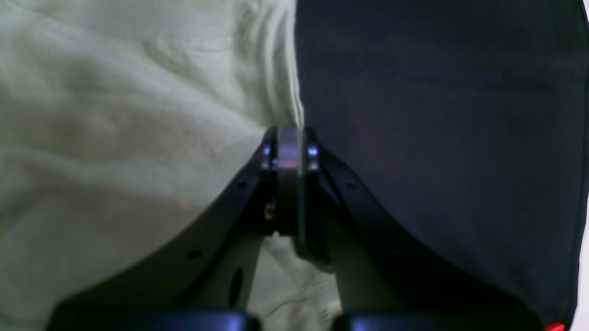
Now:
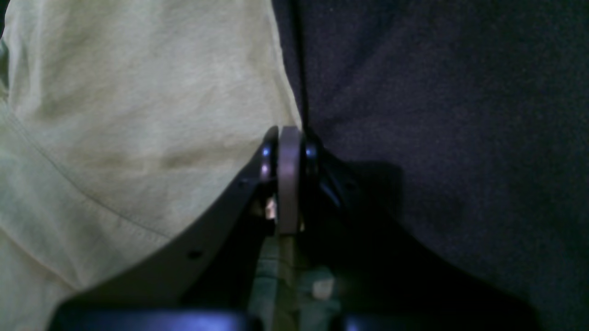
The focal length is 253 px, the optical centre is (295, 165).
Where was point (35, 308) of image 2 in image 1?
out of view
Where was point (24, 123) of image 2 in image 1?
out of view
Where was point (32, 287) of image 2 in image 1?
out of view
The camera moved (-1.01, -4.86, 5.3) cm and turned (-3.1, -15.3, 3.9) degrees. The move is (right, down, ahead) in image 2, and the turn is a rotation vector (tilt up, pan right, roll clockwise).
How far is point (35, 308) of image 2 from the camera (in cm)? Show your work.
Match in image 1: out of view, so can't triangulate
Estimated depth ≈ 14.5 cm
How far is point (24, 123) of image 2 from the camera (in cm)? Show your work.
Match in image 1: out of view, so can't triangulate
Estimated depth ≈ 14.9 cm
